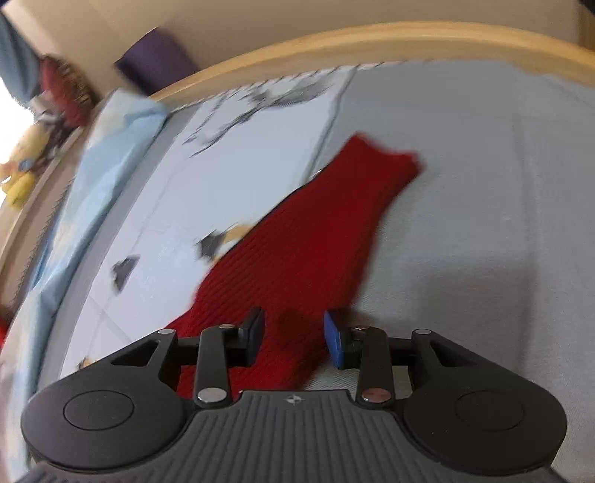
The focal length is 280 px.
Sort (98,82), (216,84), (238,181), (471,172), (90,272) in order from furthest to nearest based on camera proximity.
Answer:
(98,82) > (216,84) > (90,272) > (238,181) > (471,172)

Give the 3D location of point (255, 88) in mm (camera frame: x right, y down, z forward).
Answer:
(-76, -285, 437)

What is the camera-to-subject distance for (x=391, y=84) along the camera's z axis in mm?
293

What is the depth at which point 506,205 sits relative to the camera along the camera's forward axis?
16.5cm

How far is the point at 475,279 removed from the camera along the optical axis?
15.4 centimetres

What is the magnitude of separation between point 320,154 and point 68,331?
1.576 ft

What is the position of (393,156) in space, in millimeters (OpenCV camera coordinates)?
(78, -74, 209)

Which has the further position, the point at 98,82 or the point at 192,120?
the point at 98,82

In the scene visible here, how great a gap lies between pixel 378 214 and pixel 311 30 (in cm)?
71.4

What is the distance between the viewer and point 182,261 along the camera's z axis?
0.281 m

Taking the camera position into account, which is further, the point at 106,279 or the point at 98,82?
the point at 98,82

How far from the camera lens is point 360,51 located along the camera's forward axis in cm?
33.3

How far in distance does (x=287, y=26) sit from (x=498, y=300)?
2.764 feet

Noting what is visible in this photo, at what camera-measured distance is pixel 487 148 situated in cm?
19.5

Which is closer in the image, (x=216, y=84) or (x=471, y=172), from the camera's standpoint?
(x=471, y=172)

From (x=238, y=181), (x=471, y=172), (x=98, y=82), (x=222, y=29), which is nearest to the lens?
(x=471, y=172)

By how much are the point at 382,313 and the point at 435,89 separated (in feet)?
0.880

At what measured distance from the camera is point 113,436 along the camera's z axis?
0.118 feet

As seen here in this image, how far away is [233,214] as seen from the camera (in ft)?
0.921

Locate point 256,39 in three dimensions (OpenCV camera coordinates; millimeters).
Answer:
(-130, -658, 693)

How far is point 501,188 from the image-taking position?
17.3cm

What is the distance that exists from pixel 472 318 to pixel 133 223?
0.442m

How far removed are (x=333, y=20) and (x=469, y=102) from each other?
56.5 cm
